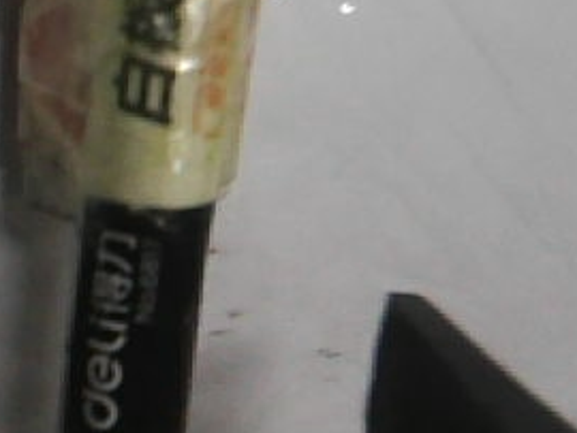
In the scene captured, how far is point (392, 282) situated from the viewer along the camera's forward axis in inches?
5.95

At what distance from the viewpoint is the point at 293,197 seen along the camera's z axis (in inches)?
5.43

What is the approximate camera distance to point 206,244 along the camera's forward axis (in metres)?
0.11

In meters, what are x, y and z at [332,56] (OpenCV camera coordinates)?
(0.006, -0.020, 0.134)

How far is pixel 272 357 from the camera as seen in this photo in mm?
145

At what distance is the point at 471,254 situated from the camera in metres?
0.16

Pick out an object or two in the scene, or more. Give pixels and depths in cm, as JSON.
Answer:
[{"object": "marker", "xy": [154, 133], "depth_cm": 10.1}]

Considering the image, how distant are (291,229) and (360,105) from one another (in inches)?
0.72

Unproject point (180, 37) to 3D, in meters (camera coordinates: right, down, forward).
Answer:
(-0.010, -0.017, 0.098)

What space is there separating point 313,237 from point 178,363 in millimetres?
36

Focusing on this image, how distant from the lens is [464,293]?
15.9 cm

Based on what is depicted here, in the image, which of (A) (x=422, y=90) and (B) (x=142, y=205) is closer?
(B) (x=142, y=205)

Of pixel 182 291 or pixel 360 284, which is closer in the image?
pixel 182 291

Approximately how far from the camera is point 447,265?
15.5cm

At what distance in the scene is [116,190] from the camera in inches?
4.05

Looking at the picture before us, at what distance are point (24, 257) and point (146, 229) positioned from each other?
24 mm

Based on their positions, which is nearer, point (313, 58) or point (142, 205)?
point (142, 205)

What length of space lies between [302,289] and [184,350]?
3.5 cm
